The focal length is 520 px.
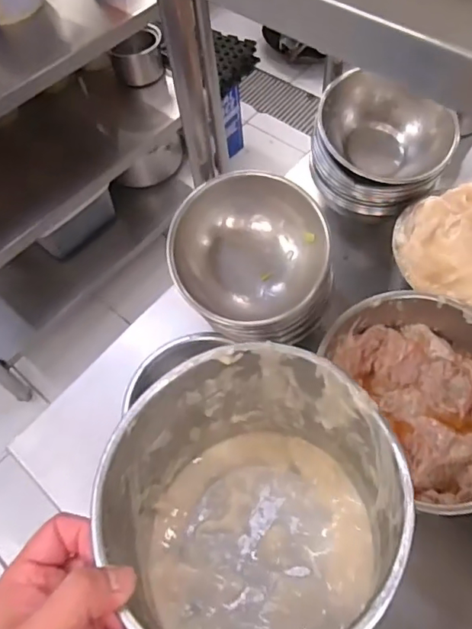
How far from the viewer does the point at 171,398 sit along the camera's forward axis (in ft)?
1.231

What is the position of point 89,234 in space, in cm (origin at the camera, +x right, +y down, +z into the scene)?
(-41.4, -23.5, 149.2)

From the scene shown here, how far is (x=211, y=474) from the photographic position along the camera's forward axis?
17.53 inches

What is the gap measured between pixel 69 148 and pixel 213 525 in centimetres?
122.6

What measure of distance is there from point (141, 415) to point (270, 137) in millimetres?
1784

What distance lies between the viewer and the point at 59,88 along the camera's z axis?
1.292 metres

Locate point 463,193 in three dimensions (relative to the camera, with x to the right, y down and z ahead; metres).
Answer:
(0.253, -0.134, 0.552)

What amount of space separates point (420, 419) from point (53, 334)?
4.015 feet

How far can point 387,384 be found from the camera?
571 millimetres

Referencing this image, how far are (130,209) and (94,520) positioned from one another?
1.335 metres

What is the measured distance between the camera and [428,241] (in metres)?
0.557

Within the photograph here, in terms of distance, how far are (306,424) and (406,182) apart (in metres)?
0.339

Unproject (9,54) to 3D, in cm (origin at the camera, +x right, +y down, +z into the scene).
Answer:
(-48.0, -54.9, 104.7)

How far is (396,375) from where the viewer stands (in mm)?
571

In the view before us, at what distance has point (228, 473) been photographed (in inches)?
17.42

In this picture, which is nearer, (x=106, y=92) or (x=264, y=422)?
(x=264, y=422)

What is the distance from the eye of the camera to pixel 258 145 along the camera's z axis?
1.909 meters

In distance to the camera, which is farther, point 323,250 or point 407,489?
point 323,250

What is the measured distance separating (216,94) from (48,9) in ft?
1.526

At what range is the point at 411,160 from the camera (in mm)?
646

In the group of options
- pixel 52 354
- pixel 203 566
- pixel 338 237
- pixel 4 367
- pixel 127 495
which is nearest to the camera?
pixel 127 495

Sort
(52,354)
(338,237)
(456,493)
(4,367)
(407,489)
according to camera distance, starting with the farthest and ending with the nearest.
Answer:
(52,354)
(4,367)
(338,237)
(456,493)
(407,489)

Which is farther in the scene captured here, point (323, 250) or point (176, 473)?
point (323, 250)
